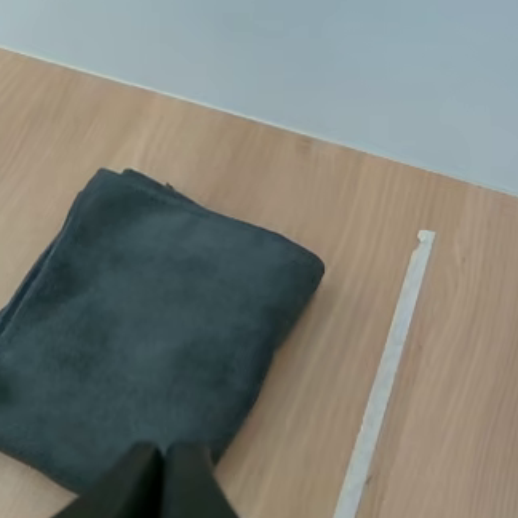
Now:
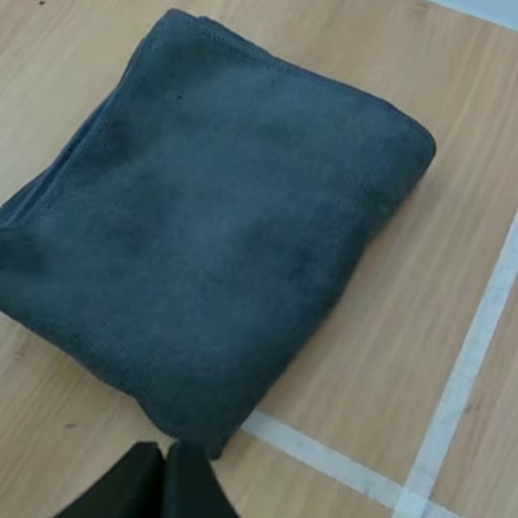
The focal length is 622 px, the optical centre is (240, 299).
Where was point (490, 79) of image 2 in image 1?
[366, 200]
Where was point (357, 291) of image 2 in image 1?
[272, 389]
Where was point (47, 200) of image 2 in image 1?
[6, 337]
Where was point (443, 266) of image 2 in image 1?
[340, 361]
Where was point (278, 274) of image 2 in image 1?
[205, 383]
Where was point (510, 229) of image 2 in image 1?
[391, 325]
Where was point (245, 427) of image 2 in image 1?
hidden
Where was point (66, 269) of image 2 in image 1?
[27, 396]
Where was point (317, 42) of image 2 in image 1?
[224, 178]
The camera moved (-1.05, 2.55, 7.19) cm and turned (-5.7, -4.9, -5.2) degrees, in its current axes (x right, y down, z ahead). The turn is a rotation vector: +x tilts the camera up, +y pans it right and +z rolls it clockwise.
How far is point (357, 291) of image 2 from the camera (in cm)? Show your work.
In image 1: (272, 389)
Lens distortion: small
With the camera's turn undone = (272, 389) rotated by (5.7, 4.9, 5.2) degrees = (320, 332)
Disparity in y = 332 - 291 = 41 px
Pixels from centre = 332 - 299 = 33 px
Depth = (focal length × move down - pixels from centre × move ahead) / disparity = (622 × 2.55 - 33 × 7.19) / 41 = (1586.1 - 237.27) / 41 = 1348.83 / 41 = 32.9 cm
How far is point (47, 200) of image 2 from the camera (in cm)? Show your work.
In image 1: (6, 337)
Lens distortion: small
With the camera's turn undone = (6, 337) rotated by (5.7, 4.9, 5.2) degrees = (65, 256)
Disparity in y = 256 - 200 = 56 px
Pixels from centre = 256 - 299 = -43 px
Depth = (focal length × move down - pixels from centre × move ahead) / disparity = (622 × 2.55 - (-43) × 7.19) / 56 = (1586.1 - (-309.17)) / 56 = 1895.27 / 56 = 33.8 cm
